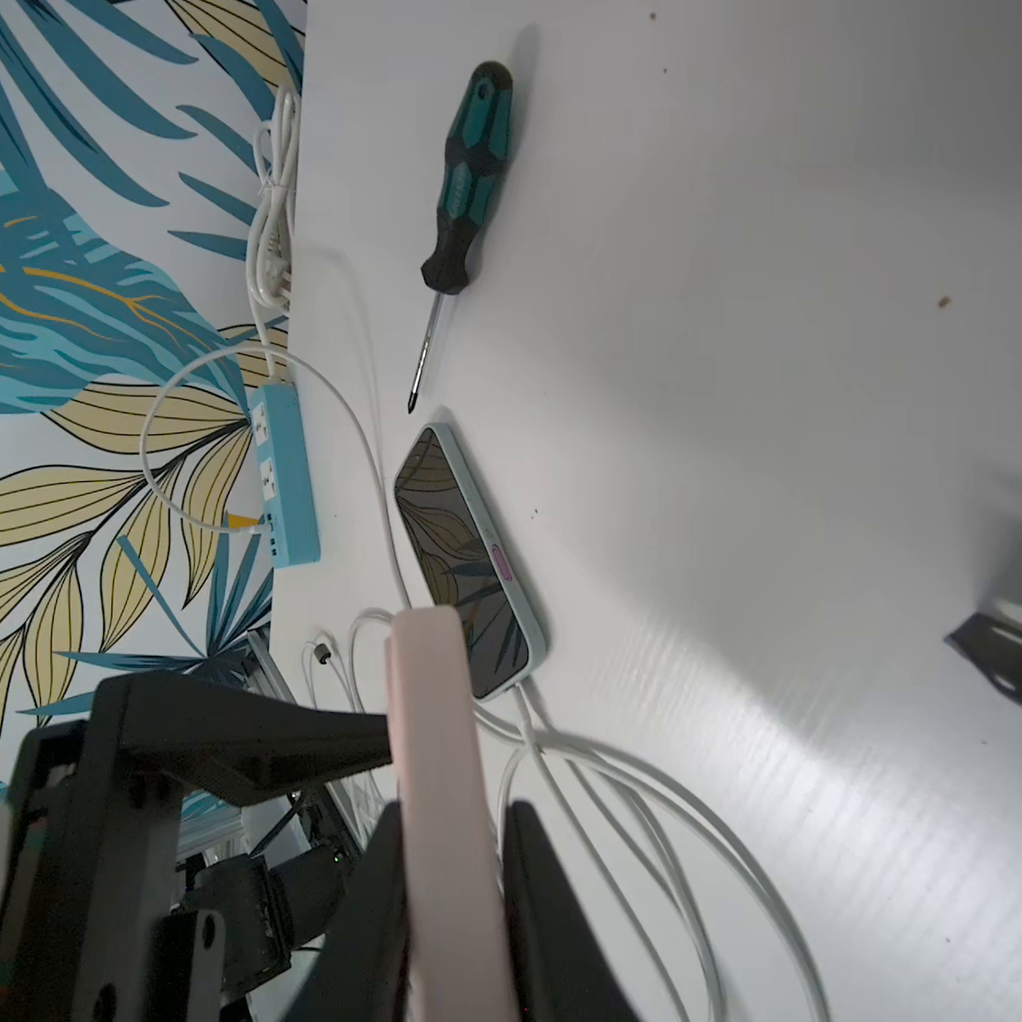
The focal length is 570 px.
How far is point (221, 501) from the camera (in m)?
0.663
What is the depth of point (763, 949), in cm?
22.1
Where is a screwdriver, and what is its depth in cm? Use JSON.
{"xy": [479, 136], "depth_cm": 27.5}
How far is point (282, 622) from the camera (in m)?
0.643
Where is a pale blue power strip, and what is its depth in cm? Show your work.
Position in the image: (274, 406)
Opposite edges: (270, 383), (297, 563)
Span in pixels = sqrt((297 - 270)^2 + (563 - 383)^2) = 182 px
Real span: about 15.8 cm
Distance from the camera = focal length * real span / span in pixels = 570 * 15.8 / 182 = 49.5 cm
